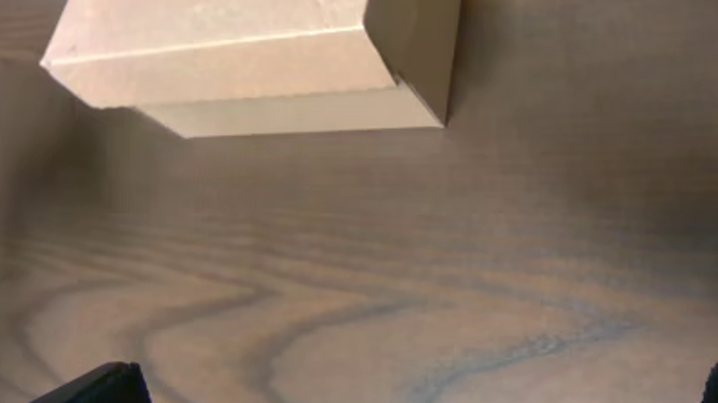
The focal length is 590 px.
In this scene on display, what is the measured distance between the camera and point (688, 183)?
258mm

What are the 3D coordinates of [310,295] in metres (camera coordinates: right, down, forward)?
(-0.026, 0.052, 0.333)

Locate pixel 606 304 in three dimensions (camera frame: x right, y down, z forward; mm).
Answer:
(113, 47, 259)

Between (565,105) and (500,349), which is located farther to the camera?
(565,105)

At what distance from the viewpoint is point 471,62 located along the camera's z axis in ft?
1.092

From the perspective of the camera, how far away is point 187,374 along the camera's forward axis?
354 mm

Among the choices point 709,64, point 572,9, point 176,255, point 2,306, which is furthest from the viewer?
point 2,306

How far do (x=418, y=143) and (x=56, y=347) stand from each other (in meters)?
0.277

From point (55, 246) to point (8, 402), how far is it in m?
0.106

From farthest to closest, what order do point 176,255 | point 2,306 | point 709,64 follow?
point 2,306
point 176,255
point 709,64

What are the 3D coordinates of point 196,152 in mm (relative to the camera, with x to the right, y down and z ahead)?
(-109, -33, 409)

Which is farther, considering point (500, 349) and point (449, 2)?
point (449, 2)

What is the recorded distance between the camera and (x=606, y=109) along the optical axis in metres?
0.288

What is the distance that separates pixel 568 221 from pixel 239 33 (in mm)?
178

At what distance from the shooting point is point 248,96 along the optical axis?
305mm

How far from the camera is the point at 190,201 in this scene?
397 millimetres

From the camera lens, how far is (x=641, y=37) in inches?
11.46

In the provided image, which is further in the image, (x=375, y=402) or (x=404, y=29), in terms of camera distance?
(x=375, y=402)

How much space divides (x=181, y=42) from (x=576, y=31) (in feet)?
0.669

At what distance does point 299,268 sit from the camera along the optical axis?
0.342 metres

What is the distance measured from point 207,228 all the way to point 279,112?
91 millimetres

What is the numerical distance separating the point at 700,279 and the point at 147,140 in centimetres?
36.5

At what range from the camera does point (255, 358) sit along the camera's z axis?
0.336 metres
